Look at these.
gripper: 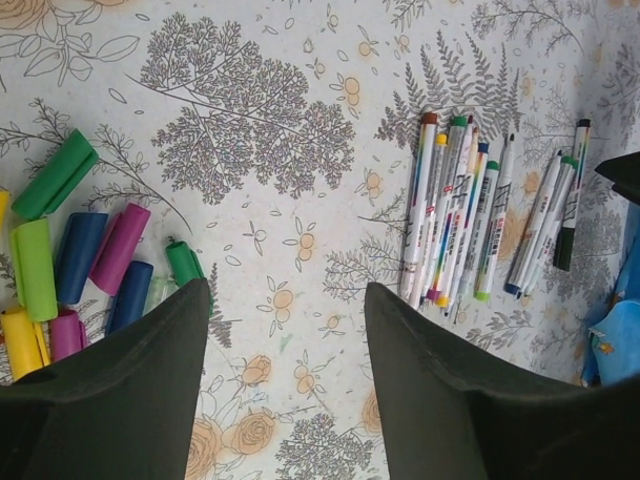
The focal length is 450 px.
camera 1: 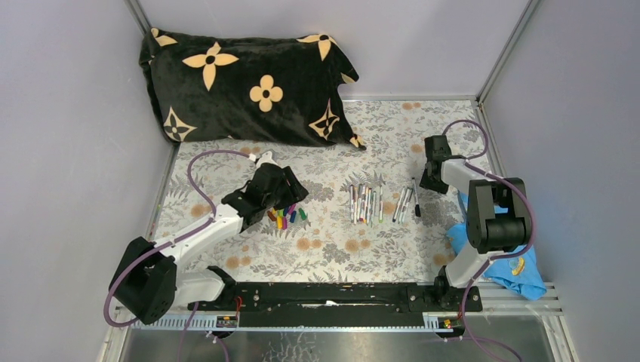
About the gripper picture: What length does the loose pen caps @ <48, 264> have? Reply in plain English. I make the loose pen caps @ <48, 264> about 4 cm.
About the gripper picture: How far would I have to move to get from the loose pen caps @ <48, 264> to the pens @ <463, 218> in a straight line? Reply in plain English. Somewhere around 27 cm.
